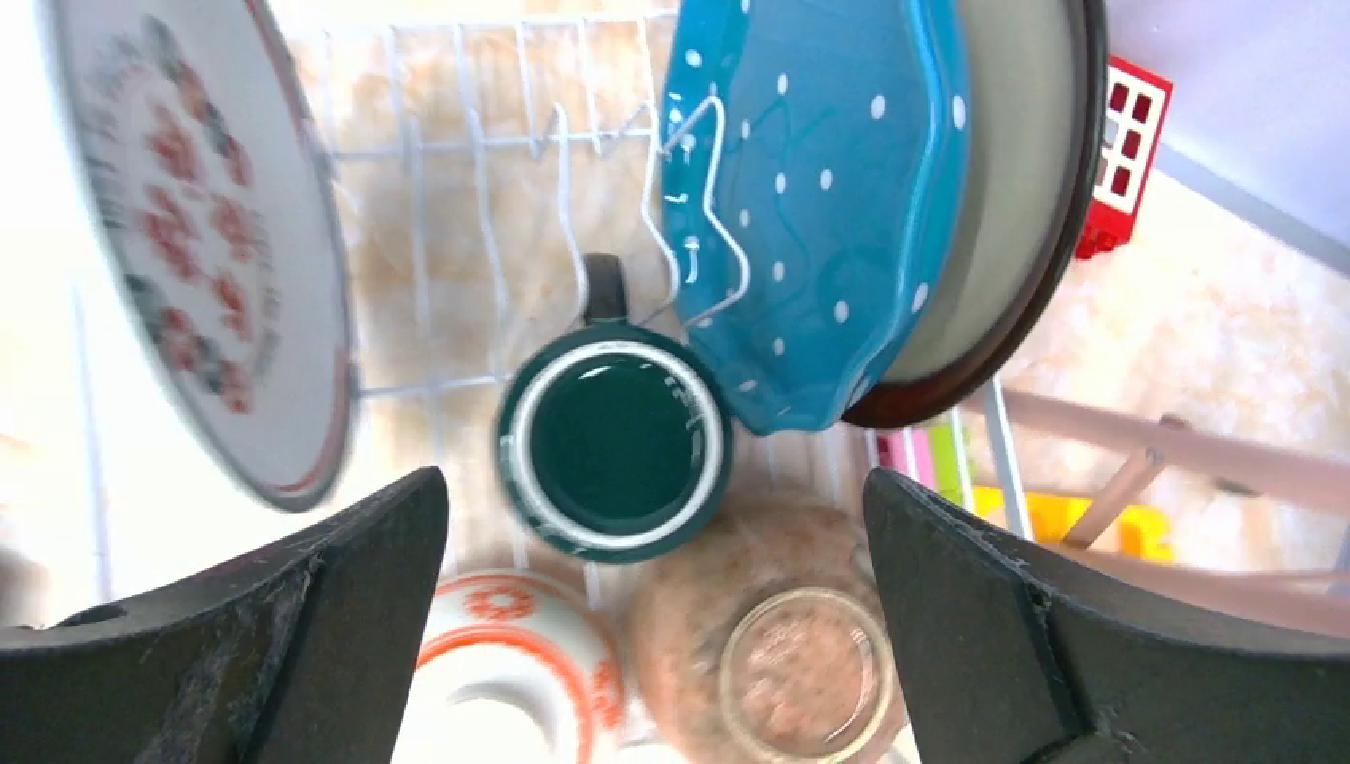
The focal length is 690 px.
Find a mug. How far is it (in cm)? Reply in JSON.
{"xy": [613, 440], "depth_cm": 23.4}
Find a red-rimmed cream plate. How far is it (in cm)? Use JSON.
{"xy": [1019, 175], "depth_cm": 19.4}
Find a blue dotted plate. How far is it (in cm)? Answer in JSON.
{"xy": [812, 190], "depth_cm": 23.7}
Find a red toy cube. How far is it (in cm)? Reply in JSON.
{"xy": [1123, 152], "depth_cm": 35.9}
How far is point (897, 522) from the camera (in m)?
0.128
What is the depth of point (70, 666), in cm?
5.4
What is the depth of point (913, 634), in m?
0.120
